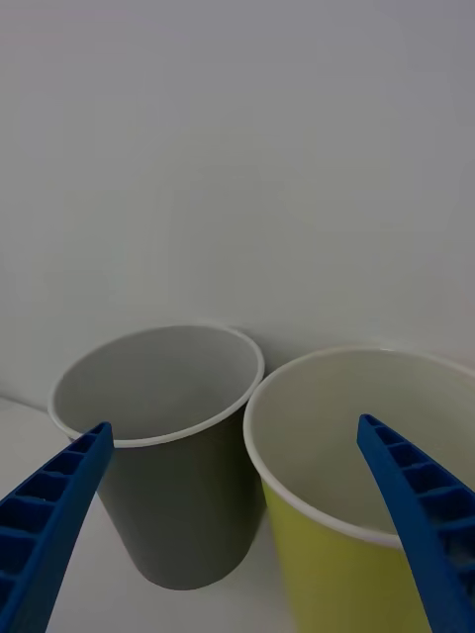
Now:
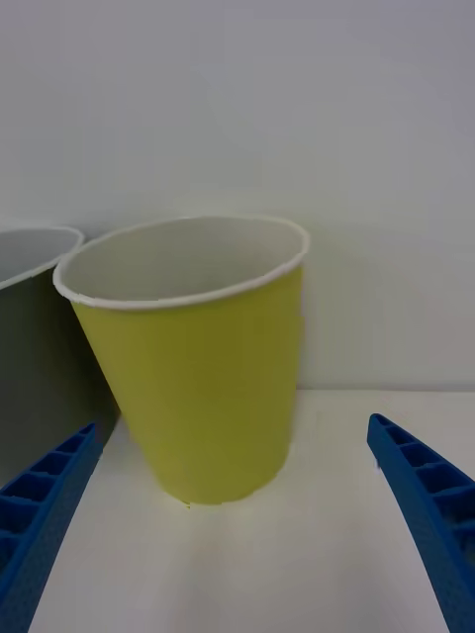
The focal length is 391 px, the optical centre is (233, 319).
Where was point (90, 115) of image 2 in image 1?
[289, 234]
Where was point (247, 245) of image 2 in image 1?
[443, 393]
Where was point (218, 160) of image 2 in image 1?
[423, 296]
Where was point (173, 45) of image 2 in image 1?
[397, 179]
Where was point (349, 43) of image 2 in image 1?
out of view
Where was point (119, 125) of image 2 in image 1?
[317, 247]
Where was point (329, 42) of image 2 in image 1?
out of view
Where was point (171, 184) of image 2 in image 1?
[362, 310]
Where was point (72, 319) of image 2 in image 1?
[244, 448]
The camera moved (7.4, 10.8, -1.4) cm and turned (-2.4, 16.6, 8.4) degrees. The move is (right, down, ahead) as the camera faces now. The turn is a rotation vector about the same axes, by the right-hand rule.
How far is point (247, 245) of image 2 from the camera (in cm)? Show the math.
In image 1: (443, 393)
Lens distortion: small
With the camera's turn undone = (443, 393) rotated by (2.4, -16.6, -8.4) degrees = (319, 349)
Disparity in y = 349 - 245 = 104 px
Pixels from centre = 349 - 319 = 30 px
Depth = (focal length * move down - pixels from centre * move ahead) / disparity = (391 * 10.8 - 30 * (-1.4)) / 104 = (4222.8 - (-42)) / 104 = 4264.8 / 104 = 41.0 cm
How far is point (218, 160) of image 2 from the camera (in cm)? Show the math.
In image 1: (423, 296)
Lens distortion: small
With the camera's turn undone = (423, 296) rotated by (2.4, -16.6, -8.4) degrees = (292, 265)
Disparity in y = 265 - 160 = 105 px
Pixels from centre = 265 - 319 = -54 px
Depth = (focal length * move down - pixels from centre * move ahead) / disparity = (391 * 10.8 - (-54) * (-1.4)) / 105 = (4222.8 - 75.6) / 105 = 4147.2 / 105 = 39.5 cm
